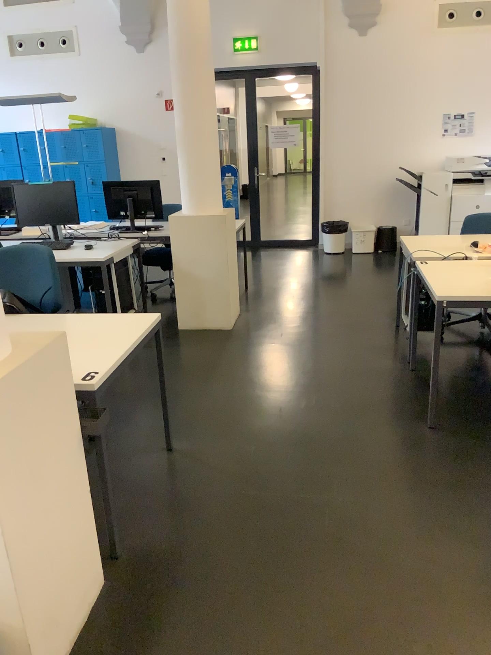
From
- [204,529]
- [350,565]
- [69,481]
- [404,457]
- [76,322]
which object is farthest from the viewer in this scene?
[404,457]

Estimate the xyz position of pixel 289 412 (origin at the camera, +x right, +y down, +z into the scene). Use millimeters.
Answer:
(256, 526, 3125)

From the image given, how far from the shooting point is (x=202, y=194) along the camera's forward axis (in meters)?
4.37

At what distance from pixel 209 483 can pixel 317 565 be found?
0.68 metres

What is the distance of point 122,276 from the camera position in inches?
179

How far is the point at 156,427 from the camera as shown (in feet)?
9.93

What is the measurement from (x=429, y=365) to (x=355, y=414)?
486mm

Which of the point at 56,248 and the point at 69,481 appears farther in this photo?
the point at 56,248

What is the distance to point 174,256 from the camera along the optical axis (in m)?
4.49

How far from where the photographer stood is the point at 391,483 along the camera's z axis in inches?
95.8

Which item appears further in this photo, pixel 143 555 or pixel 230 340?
pixel 230 340

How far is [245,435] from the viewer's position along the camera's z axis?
9.52 feet

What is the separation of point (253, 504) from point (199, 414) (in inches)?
35.3

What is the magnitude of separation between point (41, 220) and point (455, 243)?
10.9 feet

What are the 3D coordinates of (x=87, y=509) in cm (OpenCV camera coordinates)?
(-54, 64, 185)

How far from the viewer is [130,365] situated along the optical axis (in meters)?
3.90

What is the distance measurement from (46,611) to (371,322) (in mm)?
3528

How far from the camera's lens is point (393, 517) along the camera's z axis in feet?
7.29

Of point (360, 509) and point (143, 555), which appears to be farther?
point (360, 509)

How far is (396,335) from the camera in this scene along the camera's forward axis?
4145 mm

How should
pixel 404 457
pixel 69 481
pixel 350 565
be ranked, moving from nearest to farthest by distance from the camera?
pixel 69 481
pixel 350 565
pixel 404 457

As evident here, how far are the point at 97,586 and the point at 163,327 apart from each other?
9.10 ft

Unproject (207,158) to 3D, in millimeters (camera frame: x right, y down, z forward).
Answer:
(-296, -1283, 4320)
